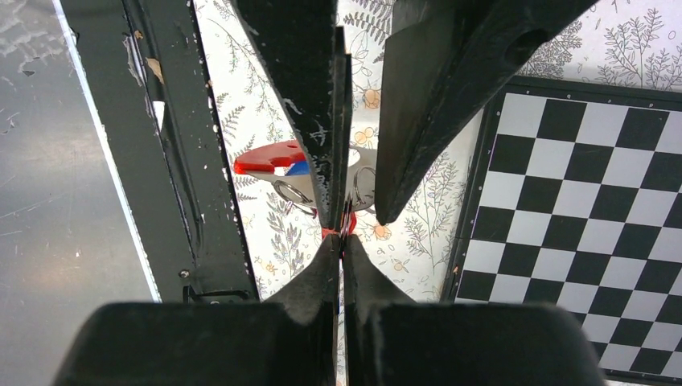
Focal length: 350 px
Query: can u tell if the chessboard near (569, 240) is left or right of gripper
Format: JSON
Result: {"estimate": "right"}
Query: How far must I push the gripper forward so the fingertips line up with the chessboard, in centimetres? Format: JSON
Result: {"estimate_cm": 10.6}
